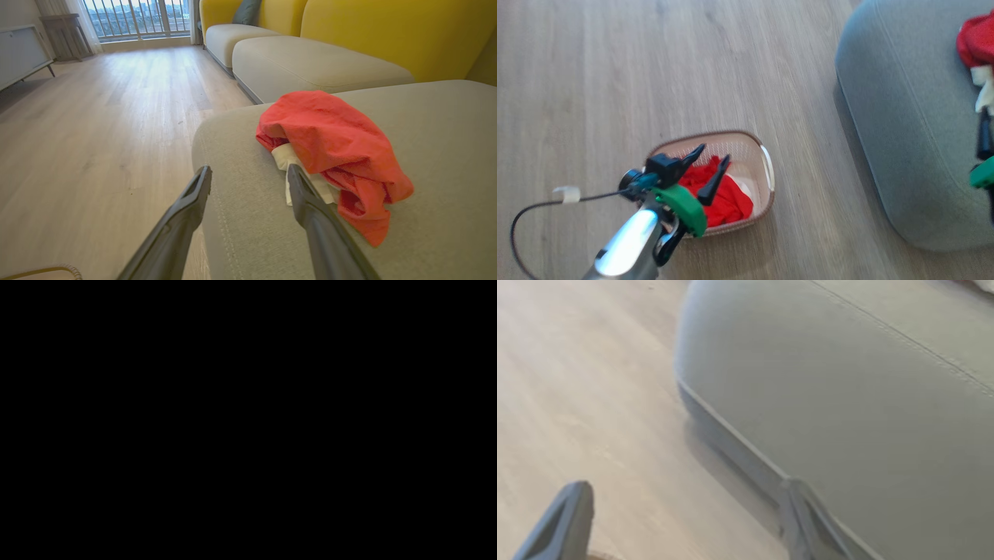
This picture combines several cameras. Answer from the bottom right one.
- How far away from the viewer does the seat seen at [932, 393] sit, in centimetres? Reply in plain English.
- The range from the camera to the seat seen at [932, 393] is 46.3 centimetres.
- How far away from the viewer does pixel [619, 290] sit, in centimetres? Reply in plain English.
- The range from the camera to pixel [619, 290] is 110.8 centimetres.
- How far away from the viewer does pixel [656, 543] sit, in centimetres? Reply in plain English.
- The range from the camera to pixel [656, 543] is 62.4 centimetres.
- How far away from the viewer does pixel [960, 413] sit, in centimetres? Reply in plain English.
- The range from the camera to pixel [960, 413] is 45.0 centimetres.
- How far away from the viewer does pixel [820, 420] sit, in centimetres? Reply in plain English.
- The range from the camera to pixel [820, 420] is 54.8 centimetres.
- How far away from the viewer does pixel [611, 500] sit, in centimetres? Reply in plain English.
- The range from the camera to pixel [611, 500] is 65.2 centimetres.
